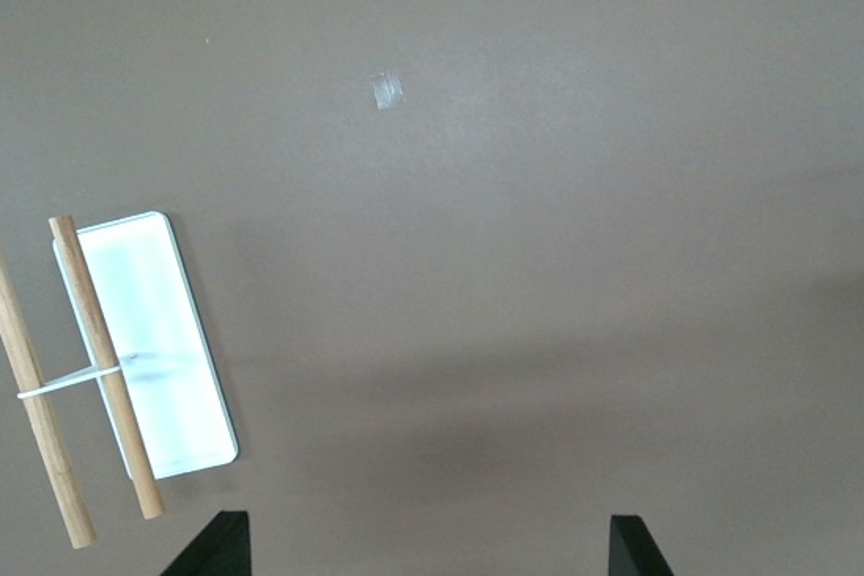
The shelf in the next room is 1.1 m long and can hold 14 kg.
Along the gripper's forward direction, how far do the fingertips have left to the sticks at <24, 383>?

Approximately 26.9 centimetres

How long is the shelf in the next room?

1.1 m

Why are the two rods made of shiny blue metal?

They aren't blue metal; they look like light brown wood.

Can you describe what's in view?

A white rectangular object with rounded corners sits on the left of a plain brownish-grey surface. Two wooden rods joined by a thin white strap are beside it, with one rod overlapping it. A small shiny patch is on the surface near the top, and two dark gripper tips show at the bottom edge.

